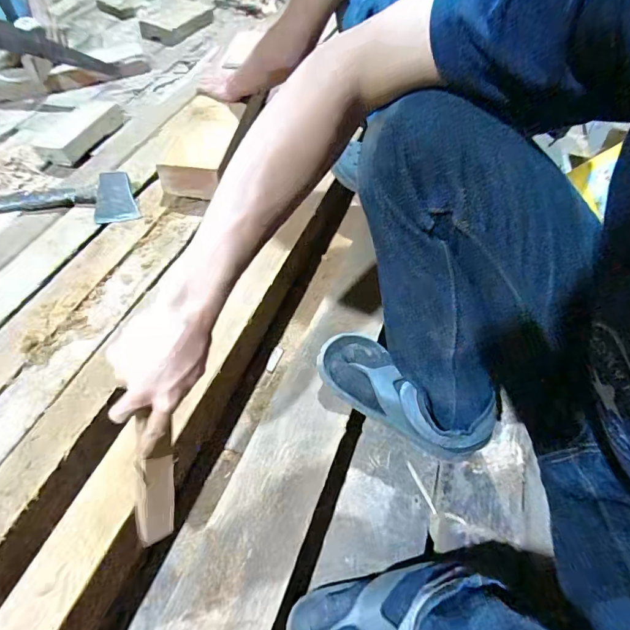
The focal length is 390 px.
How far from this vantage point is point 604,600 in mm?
250

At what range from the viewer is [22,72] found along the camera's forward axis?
1.312 m

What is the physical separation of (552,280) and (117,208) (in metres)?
0.734

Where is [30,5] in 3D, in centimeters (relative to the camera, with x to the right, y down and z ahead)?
(-97.9, -106.9, 135.3)

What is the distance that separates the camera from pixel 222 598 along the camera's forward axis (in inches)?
17.56

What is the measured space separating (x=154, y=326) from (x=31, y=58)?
4.627 feet

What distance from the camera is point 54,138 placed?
1.218 m

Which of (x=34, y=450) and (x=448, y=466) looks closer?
(x=34, y=450)

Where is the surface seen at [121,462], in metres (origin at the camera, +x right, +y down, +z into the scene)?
(-0.234, 0.178, 0.484)

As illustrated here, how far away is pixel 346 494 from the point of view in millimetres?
589

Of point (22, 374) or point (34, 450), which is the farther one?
point (22, 374)

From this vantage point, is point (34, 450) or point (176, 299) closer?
point (176, 299)

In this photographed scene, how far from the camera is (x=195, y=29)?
5.455ft

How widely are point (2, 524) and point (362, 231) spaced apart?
0.759 metres

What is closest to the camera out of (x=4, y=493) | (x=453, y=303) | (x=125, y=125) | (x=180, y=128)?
(x=453, y=303)

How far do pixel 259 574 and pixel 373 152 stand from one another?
469 mm

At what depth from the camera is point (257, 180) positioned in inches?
13.04

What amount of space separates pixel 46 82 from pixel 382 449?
1592mm

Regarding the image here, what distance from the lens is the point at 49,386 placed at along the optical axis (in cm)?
54.6

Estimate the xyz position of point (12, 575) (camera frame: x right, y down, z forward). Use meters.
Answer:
(-0.336, 0.289, 0.449)

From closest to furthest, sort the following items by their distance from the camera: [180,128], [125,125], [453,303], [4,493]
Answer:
[453,303] < [4,493] < [180,128] < [125,125]

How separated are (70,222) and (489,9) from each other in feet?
2.449

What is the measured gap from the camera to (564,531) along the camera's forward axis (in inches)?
13.82
